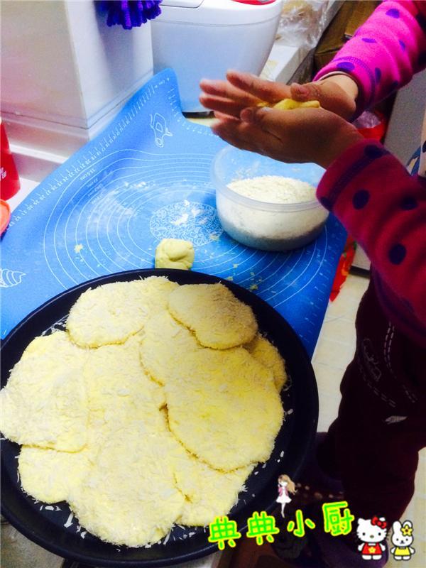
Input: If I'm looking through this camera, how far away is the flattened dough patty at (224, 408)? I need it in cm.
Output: 44.4 cm.
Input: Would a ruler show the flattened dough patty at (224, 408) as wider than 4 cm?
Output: Yes.
